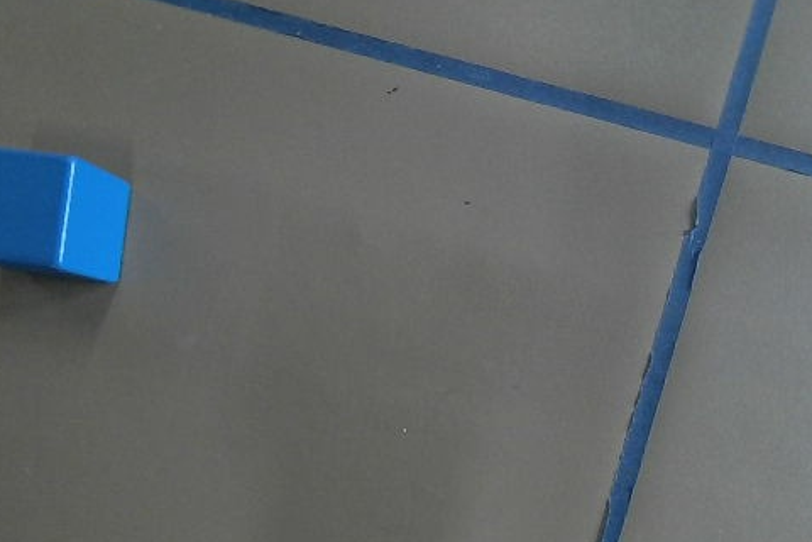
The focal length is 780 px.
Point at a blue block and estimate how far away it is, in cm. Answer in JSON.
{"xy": [46, 212], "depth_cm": 33.4}
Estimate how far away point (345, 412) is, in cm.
37.7
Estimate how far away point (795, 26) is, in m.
0.369
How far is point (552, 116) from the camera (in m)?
0.374
